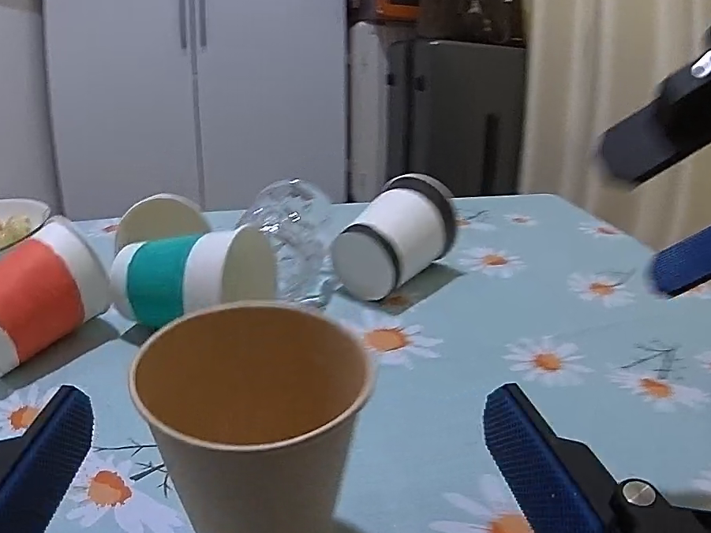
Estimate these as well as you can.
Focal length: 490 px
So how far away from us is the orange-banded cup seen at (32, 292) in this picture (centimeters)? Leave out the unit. 26.0
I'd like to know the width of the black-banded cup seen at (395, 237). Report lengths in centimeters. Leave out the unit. 6.3
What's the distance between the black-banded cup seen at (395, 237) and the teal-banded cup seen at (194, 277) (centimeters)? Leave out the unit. 14.4
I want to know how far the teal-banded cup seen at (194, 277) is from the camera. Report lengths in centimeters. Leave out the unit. 26.6
